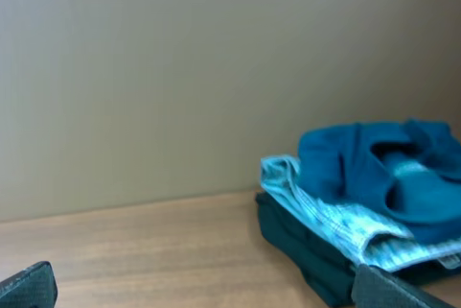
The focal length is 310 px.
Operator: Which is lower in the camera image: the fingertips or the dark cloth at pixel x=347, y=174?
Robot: The fingertips
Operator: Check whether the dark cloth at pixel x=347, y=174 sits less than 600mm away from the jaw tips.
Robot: Yes
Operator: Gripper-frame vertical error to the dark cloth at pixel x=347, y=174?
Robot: 118mm down
